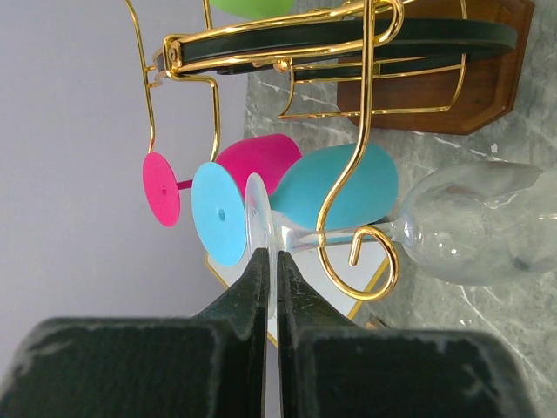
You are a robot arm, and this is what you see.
Taking depth into account, what's the distance between point [367, 248] and point [469, 86], in centimetres? Digits only.
21.6
Estimate the camera's range to point [454, 128]. Answer in centimetres. Digits only.
35.2
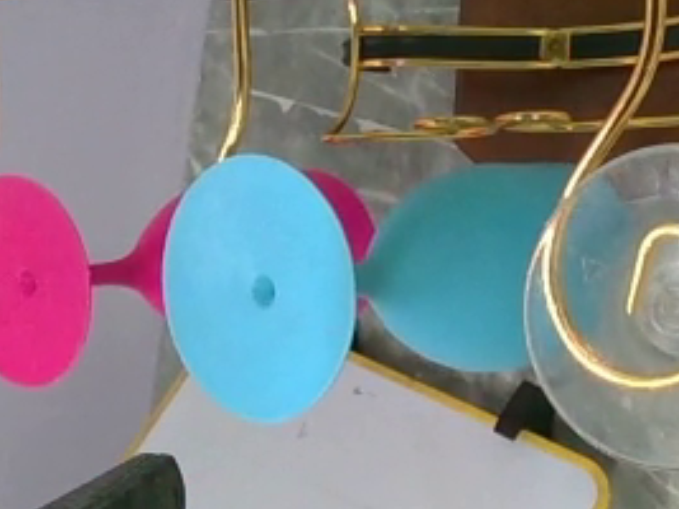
Taking depth into account, what's the distance between point [466, 492] and point [433, 428], in centimetres? Digits only.
4.4
Estimate the camera's range to point [433, 428]. Answer in centimetres. Digits only.
52.9
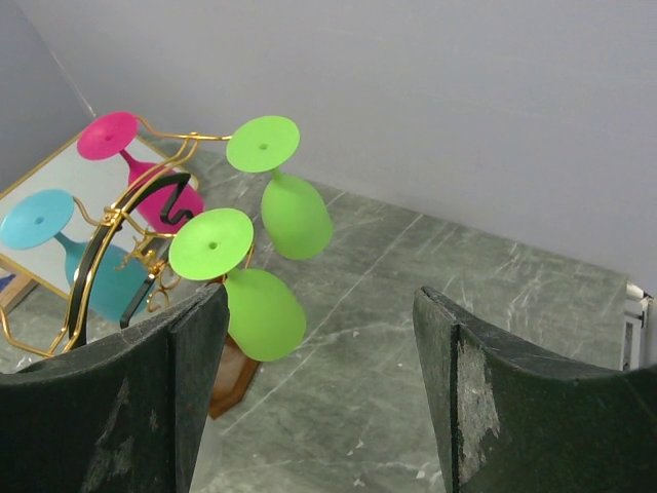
Taking depth into account, what's the distance between point [168, 73] and point [301, 194], in centimetres? Digits only.
45.2
Estimate the camera's range to point [131, 17]. Answer in centimetres. Digits only.
66.9
